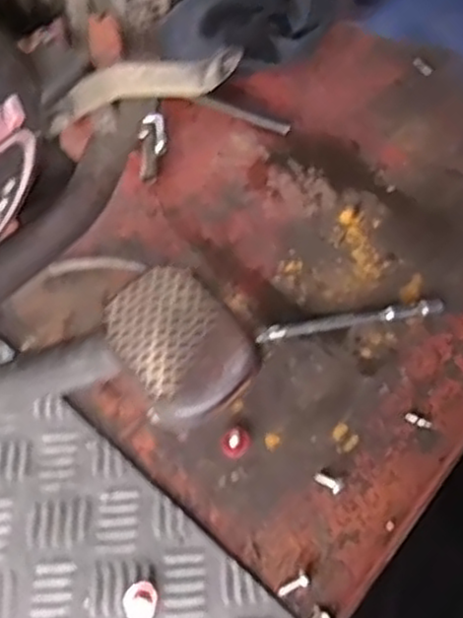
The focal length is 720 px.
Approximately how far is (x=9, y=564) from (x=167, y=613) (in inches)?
4.31

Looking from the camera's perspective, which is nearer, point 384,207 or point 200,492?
point 200,492

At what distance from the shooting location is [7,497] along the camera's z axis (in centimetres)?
51.3

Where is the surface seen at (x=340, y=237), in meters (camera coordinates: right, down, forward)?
(0.094, -0.062, 0.608)

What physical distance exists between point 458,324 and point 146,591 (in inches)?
11.79

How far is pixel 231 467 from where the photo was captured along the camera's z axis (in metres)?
0.517

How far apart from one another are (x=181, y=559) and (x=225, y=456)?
7.1 cm

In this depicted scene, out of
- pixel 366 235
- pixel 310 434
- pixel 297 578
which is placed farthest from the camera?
pixel 366 235

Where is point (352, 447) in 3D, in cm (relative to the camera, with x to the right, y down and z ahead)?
(8.8, 9.9, 52.6)

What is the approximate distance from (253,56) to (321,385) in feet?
1.060

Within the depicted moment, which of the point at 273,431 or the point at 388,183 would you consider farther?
the point at 388,183

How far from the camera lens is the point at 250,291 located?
1.905 ft

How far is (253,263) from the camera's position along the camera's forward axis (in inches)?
23.39

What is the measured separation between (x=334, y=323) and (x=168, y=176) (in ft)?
0.675

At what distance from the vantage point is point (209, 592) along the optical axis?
47.9 centimetres

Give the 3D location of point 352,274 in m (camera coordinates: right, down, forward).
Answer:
(0.101, -0.029, 0.591)

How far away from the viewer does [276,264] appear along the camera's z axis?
0.595 metres

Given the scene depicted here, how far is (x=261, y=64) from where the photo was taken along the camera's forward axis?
665mm

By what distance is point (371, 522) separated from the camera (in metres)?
0.499

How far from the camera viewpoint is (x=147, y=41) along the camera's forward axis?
398 millimetres

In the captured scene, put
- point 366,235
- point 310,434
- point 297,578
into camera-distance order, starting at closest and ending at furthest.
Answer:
point 297,578, point 310,434, point 366,235

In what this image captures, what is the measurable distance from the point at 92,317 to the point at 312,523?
0.748ft

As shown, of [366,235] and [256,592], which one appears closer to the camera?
[256,592]
